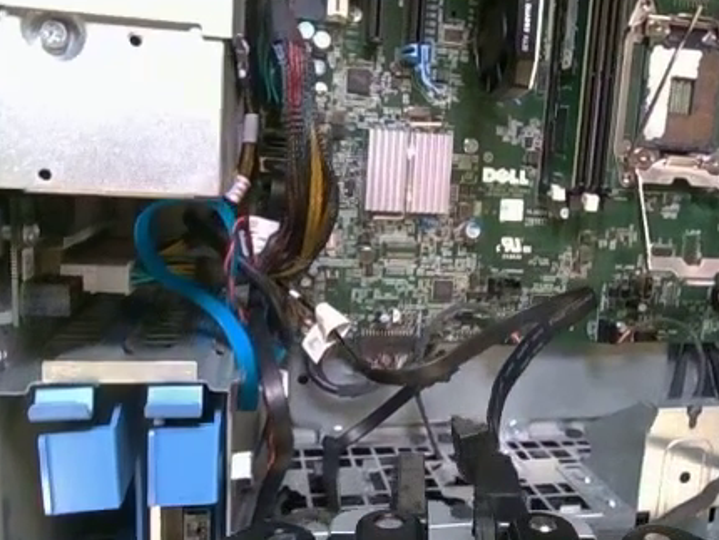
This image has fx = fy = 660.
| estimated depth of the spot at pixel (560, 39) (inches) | 13 |
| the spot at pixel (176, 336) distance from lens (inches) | 9 |
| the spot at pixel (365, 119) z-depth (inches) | 13 |
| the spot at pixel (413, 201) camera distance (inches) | 13 |
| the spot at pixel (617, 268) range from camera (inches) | 15 |
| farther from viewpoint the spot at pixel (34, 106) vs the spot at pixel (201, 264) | spot at pixel (201, 264) |
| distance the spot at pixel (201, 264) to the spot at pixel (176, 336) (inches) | 2 |
